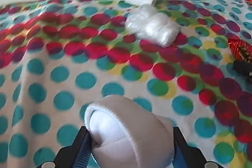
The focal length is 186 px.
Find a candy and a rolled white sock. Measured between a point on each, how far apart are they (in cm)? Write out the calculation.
Candy: pixel (241, 50), depth ≈ 22.3 cm
Rolled white sock: pixel (129, 144), depth ≈ 8.3 cm
Offset across the image ≈ 17.2 cm
Depth offset = 22.3 - 8.3 = 14.0 cm
Straight-line distance = √(offset across the image² + depth offset²) = √(17.2² + 14.0²) = 22.2 cm
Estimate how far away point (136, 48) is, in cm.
24.1
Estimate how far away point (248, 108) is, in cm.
19.1
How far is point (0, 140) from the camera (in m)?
0.16
